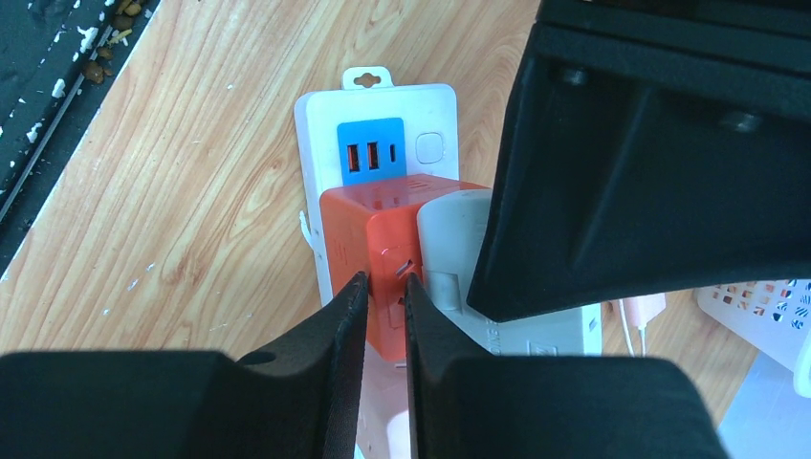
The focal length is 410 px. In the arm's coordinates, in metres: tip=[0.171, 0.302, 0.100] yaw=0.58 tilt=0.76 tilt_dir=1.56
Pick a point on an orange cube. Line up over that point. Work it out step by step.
Orange cube: at (368, 229)
Where the gripper would land: (385, 281)
Offset right in the image ≈ -0.006 m
Offset up in the image ≈ 0.020 m
Image right, in the arm's axes = (cos(yaw), sin(yaw)) = (cos(0.58), sin(0.58)) = (0.836, 0.548)
Image up, in the arm's axes = (-sin(yaw), cos(yaw)) = (-0.548, 0.836)
Move = offset right × image right + offset up × image up = -0.006 × (0.836, 0.548) + 0.020 × (-0.548, 0.836) = (-0.016, 0.013) m
Target = tip + move = (0.171, 0.302) + (-0.016, 0.013) = (0.155, 0.315) m
Distance to move = √((-0.016)² + 0.013²) = 0.021 m
Lined up before the move (within 0.02 m)? 0.021 ≥ 0.02, so no
